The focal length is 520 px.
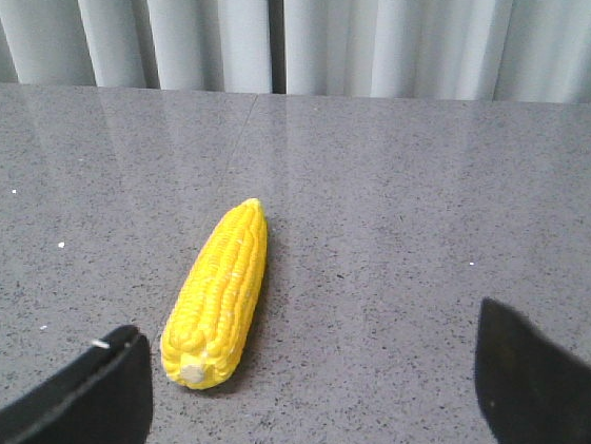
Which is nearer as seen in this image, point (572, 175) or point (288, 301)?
point (288, 301)

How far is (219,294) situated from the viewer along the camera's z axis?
31.7 centimetres

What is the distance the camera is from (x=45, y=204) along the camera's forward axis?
48.4 cm

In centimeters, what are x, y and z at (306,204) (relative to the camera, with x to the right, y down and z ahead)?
(1.0, -1.7, 48.4)

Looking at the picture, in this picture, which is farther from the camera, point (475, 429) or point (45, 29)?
point (45, 29)

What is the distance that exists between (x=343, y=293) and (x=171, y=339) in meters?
0.14

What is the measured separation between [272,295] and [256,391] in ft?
0.27

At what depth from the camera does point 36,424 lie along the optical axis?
7.7cm

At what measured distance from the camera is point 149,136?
0.60 metres

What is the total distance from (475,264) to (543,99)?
0.38 meters

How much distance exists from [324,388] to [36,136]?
45.9 centimetres

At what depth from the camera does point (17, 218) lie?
0.47 meters

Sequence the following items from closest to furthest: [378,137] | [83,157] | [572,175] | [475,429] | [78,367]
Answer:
[78,367], [475,429], [572,175], [83,157], [378,137]

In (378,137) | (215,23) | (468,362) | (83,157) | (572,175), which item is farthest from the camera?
(215,23)

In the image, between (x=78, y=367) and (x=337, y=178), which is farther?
(x=337, y=178)

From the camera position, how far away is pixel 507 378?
0.10m

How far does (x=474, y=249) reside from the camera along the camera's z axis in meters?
0.43

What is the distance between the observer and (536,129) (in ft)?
1.99

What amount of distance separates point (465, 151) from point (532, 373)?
0.51 metres

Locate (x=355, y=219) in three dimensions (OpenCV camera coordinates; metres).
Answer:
(0.054, -0.002, 0.463)

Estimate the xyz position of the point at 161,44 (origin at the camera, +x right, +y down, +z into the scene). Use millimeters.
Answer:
(-176, -234, 691)

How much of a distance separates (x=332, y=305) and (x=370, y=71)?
40.7 centimetres

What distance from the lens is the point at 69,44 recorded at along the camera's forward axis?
71.3cm
